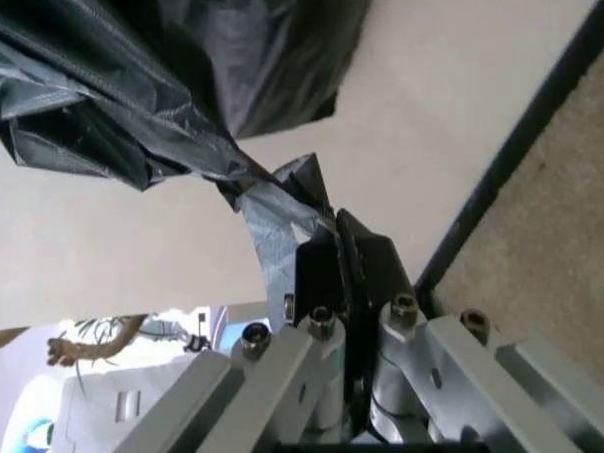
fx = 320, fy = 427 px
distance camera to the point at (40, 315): 0.573m
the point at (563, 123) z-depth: 0.467m
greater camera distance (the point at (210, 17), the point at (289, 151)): the point at (289, 151)
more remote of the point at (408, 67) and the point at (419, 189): the point at (419, 189)
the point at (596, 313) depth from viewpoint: 0.433m
